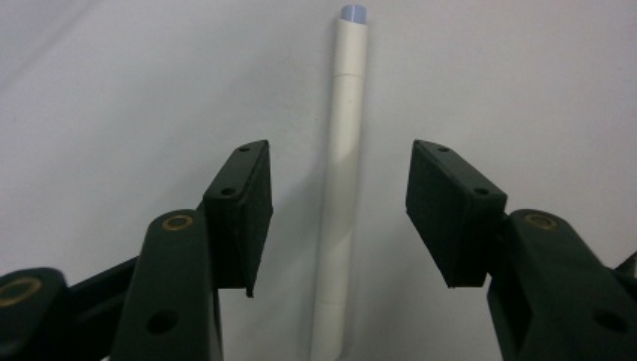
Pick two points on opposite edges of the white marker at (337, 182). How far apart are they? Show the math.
True size: about 1.4 cm
Edge pixels: (324, 182), (357, 184)
Size in pixels = sqrt((357 - 324)^2 + (184 - 182)^2) = 33 px
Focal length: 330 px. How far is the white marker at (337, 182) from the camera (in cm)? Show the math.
Depth = focal length * true size / size in pixels = 330 * 1.4 / 33 = 14.0 cm
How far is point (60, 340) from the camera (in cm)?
5.7
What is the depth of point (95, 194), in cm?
14.3
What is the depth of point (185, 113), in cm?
14.3
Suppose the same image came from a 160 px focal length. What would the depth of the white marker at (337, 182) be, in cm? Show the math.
Depth = focal length * true size / size in pixels = 160 * 1.4 / 33 = 6.8 cm
